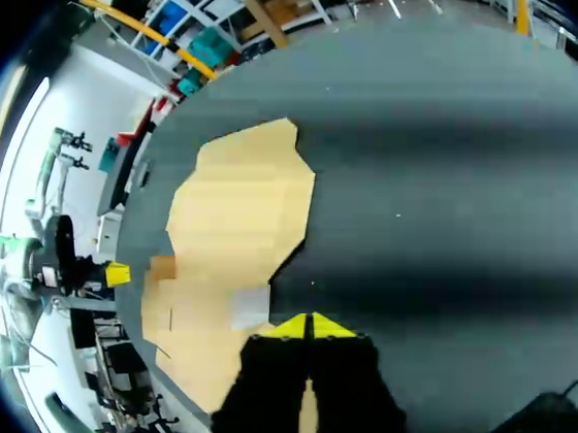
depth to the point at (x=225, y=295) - 22 cm
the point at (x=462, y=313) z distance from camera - 10 cm
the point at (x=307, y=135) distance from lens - 22 cm
